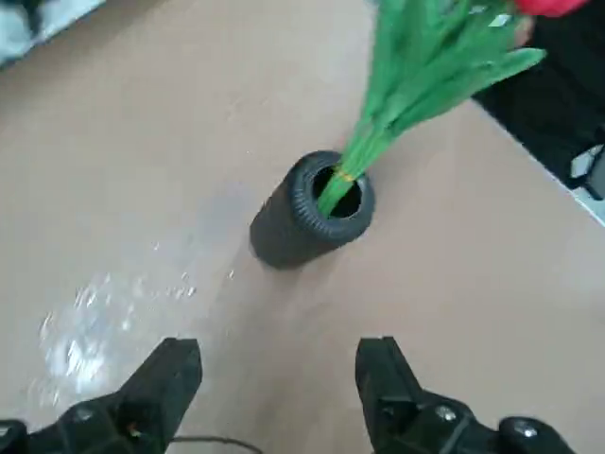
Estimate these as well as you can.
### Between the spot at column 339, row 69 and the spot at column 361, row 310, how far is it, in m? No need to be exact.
0.40

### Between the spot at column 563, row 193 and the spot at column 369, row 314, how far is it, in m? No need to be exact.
0.50

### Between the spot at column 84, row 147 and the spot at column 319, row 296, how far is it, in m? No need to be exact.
0.37

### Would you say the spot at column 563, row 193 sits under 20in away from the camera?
Nope

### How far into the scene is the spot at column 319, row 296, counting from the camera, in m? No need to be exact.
0.52

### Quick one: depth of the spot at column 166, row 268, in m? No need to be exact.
0.47

